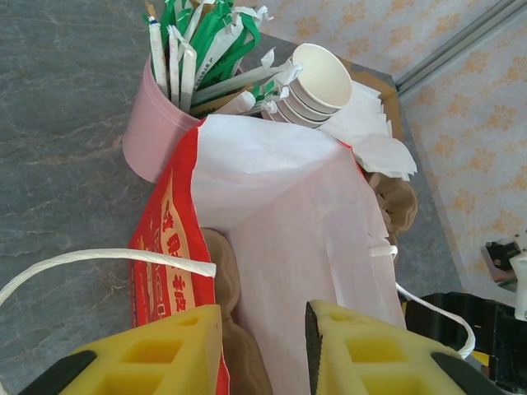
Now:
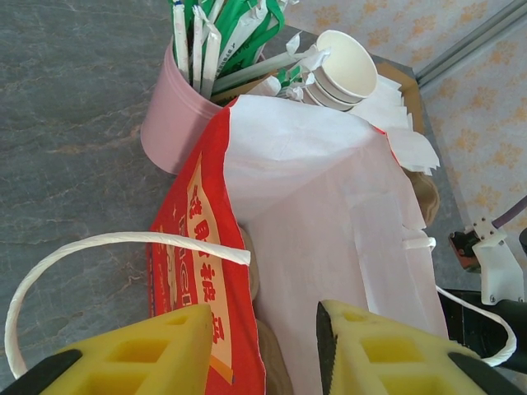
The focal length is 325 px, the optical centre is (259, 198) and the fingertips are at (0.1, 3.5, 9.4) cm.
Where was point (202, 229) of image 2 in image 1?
[174, 242]
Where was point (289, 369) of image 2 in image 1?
[269, 374]
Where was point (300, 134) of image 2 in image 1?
[270, 149]
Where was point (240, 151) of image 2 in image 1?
[213, 166]
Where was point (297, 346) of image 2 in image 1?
[276, 351]
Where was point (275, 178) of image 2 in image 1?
[250, 189]
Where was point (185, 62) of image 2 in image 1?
[163, 76]
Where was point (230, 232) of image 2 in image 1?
[197, 246]
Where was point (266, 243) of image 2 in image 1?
[246, 250]
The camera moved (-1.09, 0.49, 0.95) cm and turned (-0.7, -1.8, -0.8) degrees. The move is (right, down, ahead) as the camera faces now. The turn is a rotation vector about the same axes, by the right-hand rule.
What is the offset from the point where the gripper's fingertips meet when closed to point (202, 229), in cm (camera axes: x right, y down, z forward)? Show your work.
Match in image 1: (174, 242)
Lens distortion: small
Corrected for the turn = (174, 242) rotated by (0.7, 1.8, 0.8) degrees = (184, 237)
Shift in x = 184 − 202 = -18 px
Pixels from centre = 184 − 259 = -75 px
Depth = (focal length × move right − pixels from centre × move ahead) ÷ shift = (325 × (-1.09) − (-75) × 0.95) ÷ (-18) = (-354.25 − (-71.25)) ÷ (-18) = -283 ÷ (-18) = 15.7 cm
Right of the camera = (x − centre x) × depth ÷ focal length = (202 − 259) × 15.7 ÷ 325 = -2.8 cm
Down from the camera = (y − centre y) × depth ÷ focal length = (229 − 198) × 15.7 ÷ 325 = 1.5 cm
From the fingertips = (right, down, depth) − fingertips = (-2.8, 1.5, 15.7) − (0.1, 3.5, 9.4) = (-2.9, -2.0, 6.3) cm
Between the fingers? no
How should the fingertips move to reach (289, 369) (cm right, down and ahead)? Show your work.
Match in image 1: (269, 374)
Lens distortion: small
Corrected for the turn = (269, 374) rotated by (0.7, 1.8, 0.8) degrees = (277, 369)
Shift in x = 277 − 289 = -12 px
Pixels from centre = 277 − 259 = 18 px
Depth = (focal length × move right − pixels from centre × move ahead) ÷ shift = (325 × (-1.09) − 18 × 0.95) ÷ (-12) = (-354.25 − 17.1) ÷ (-12) = -371.35 ÷ (-12) = 30.9 cm
Right of the camera ≈ 2.9 cm
Down from the camera ≈ 16.5 cm
From the fingertips = (right, down, depth) − fingertips = (2.9, 16.5, 30.9) − (0.1, 3.5, 9.4) = (2.8, 13.0, 21.5) cm
Between the fingers? no
